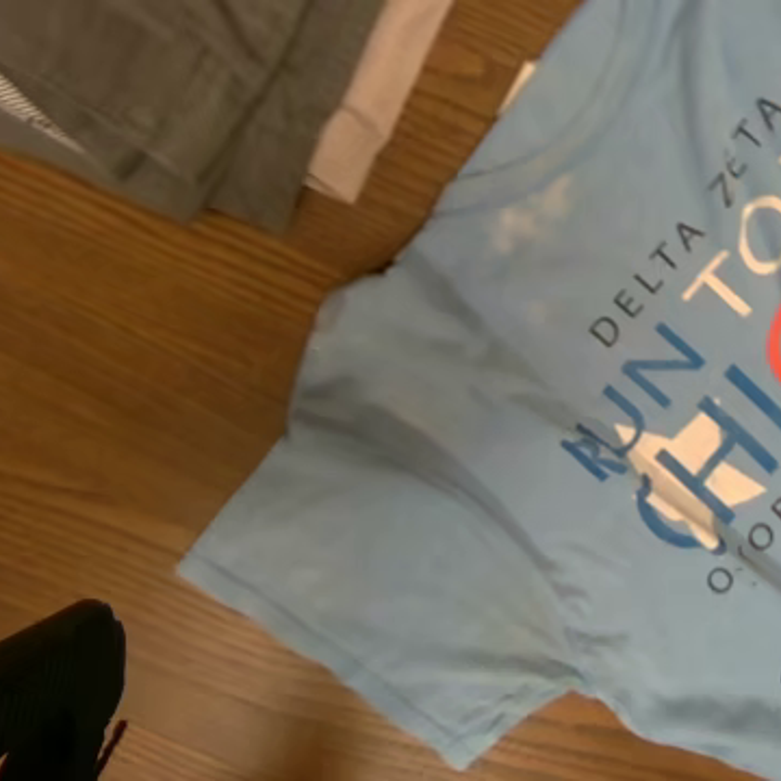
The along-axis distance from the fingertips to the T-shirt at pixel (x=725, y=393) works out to 25.5 cm.
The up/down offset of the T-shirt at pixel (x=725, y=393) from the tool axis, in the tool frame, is 8.8 cm down.
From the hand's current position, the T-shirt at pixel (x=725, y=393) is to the right.
